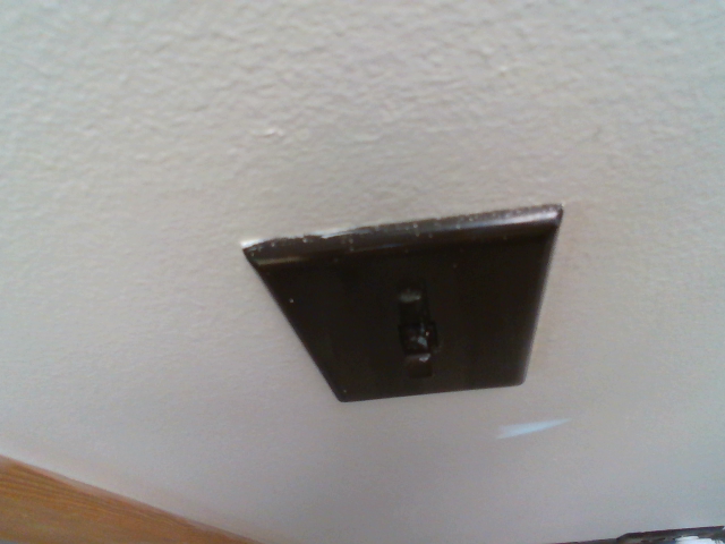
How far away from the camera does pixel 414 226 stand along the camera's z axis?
137mm

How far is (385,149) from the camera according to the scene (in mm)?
118

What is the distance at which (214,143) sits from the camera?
0.375ft

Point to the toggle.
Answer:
(415,332)

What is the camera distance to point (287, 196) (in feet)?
0.420

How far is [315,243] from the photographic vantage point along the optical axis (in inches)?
5.51

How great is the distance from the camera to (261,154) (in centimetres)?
11.7
